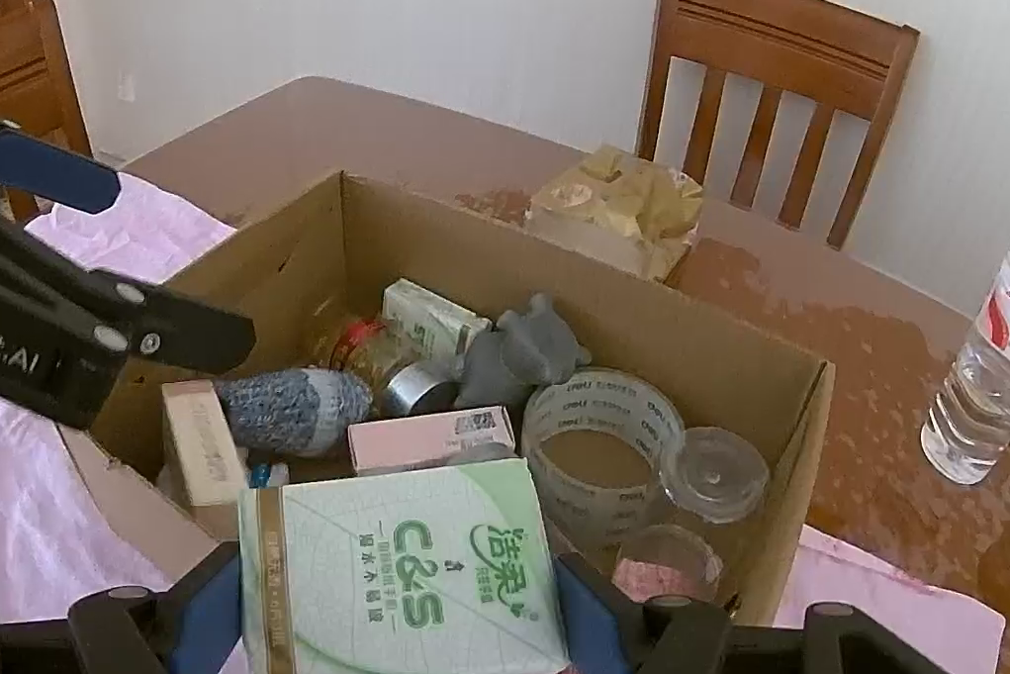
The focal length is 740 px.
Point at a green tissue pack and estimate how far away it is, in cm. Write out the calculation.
Position in the image: (404, 590)
Opposite edges: (242, 608), (552, 566)
Span in the image = √((552 - 242)² + (608 - 566)²) = 313 px
Actual span ≈ 5.5 cm
Depth = focal length · actual span / span in the image = 740 · 5.5 / 313 = 13.0 cm
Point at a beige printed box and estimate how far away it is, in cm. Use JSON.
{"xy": [201, 441], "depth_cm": 30.3}
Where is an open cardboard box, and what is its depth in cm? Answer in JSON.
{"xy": [814, 427], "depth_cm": 27.7}
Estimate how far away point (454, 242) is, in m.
0.390
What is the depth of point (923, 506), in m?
0.371
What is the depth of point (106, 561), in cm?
34.6
